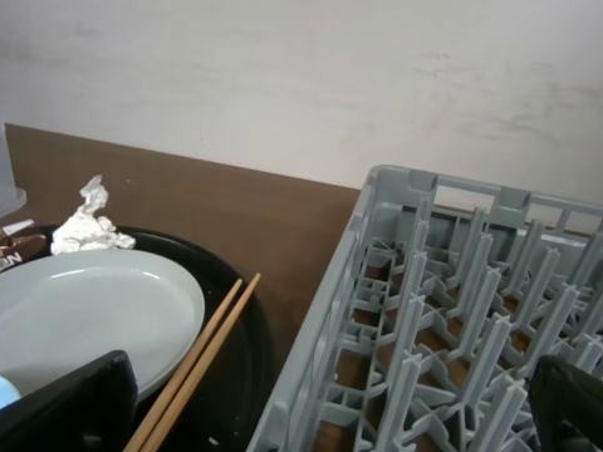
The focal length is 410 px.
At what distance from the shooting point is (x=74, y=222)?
0.41 m

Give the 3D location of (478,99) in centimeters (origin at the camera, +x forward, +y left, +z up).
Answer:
(52.9, -23.6, 16.9)

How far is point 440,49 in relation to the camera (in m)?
0.52

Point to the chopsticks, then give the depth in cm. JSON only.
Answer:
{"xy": [200, 358], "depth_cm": 29.3}

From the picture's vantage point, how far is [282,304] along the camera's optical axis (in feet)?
1.26

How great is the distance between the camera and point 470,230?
0.40m

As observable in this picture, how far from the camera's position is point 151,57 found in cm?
62.6

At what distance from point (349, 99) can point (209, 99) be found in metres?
0.22

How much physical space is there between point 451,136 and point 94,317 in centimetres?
48.1

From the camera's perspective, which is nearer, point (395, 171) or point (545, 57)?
point (395, 171)

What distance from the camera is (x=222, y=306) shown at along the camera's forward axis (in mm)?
338

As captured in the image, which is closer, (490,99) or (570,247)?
(570,247)

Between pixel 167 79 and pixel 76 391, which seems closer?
pixel 76 391

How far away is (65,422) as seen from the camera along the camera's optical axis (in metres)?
0.07

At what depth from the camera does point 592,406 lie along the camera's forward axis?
0.229 feet

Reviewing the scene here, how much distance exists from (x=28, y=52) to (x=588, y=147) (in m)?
0.85

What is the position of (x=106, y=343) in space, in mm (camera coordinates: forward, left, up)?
(323, 150, -91)

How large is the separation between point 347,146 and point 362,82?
9.4 centimetres
